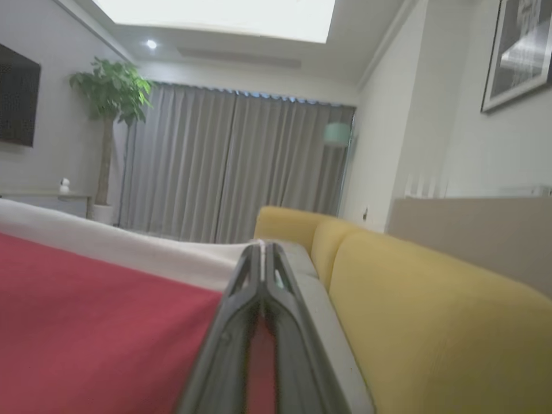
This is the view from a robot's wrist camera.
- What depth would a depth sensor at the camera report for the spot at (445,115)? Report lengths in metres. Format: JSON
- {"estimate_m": 1.83}
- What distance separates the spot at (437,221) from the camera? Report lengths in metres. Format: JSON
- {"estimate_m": 1.24}
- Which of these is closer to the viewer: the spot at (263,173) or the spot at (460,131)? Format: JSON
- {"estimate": "spot at (460,131)"}
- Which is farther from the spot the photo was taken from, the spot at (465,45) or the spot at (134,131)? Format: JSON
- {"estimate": "spot at (134,131)"}
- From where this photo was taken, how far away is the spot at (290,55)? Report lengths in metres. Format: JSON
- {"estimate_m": 3.42}
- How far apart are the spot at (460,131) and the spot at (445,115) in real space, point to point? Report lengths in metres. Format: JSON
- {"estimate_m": 0.16}
